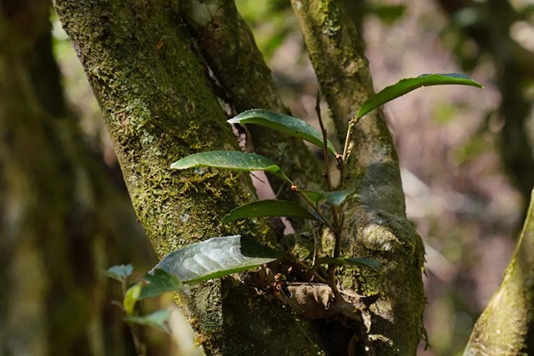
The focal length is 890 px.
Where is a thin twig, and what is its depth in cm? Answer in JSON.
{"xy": [327, 178], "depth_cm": 55.3}
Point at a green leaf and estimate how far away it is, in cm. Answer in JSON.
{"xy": [410, 87], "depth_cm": 57.2}
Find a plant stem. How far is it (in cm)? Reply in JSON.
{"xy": [324, 143], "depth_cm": 54.9}
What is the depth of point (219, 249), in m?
0.555
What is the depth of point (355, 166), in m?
0.709
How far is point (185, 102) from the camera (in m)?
0.616
